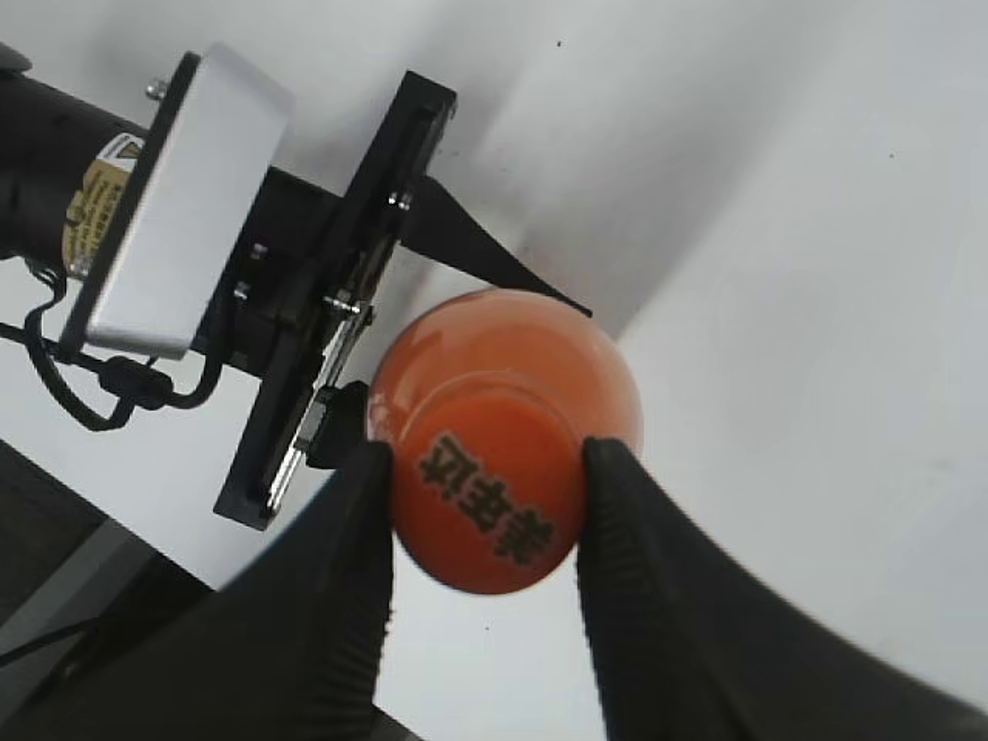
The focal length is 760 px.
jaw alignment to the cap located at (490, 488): left 0.0 cm and up 1.1 cm
